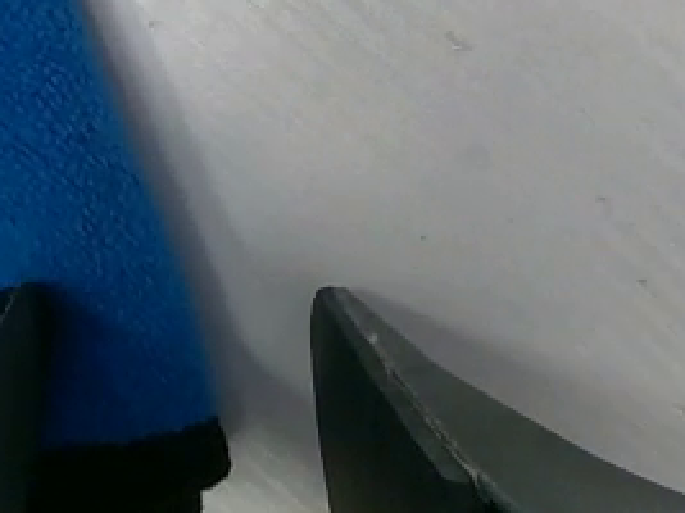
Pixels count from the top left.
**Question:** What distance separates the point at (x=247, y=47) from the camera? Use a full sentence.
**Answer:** The depth of the point at (x=247, y=47) is 14.3 cm.

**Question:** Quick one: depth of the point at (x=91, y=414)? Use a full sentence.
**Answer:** The z-distance from the camera to the point at (x=91, y=414) is 15.9 cm.

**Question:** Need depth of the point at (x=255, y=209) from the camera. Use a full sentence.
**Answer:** Seen from the camera, the point at (x=255, y=209) lies at a depth of 15.2 cm.

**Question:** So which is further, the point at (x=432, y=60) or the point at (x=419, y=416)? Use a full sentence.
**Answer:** Of the point at (x=432, y=60) and the point at (x=419, y=416), the one with the larger depth is the point at (x=432, y=60).

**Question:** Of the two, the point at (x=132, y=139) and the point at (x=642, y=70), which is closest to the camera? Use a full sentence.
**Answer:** The point at (x=132, y=139) and the point at (x=642, y=70) differ in depth, and the closer of them is the point at (x=642, y=70).

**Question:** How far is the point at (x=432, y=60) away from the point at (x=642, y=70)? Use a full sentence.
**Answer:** A straight line from the point at (x=432, y=60) to the point at (x=642, y=70) would be 2.6 cm long.

